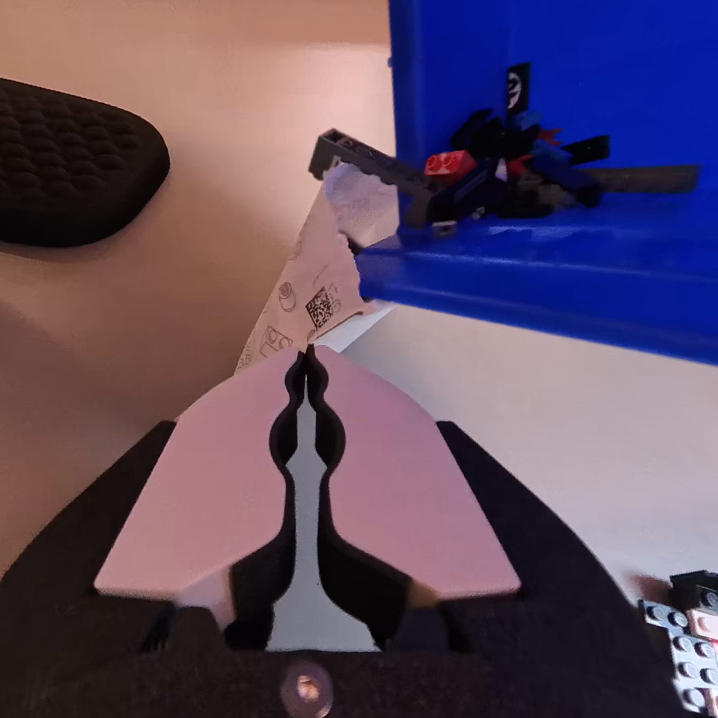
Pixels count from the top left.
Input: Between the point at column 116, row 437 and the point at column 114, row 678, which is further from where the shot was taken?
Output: point at column 116, row 437
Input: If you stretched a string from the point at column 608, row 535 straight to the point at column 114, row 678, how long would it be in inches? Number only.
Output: 8.1
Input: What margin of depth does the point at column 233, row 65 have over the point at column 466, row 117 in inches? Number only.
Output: 9.0
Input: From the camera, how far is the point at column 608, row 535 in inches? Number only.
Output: 7.9
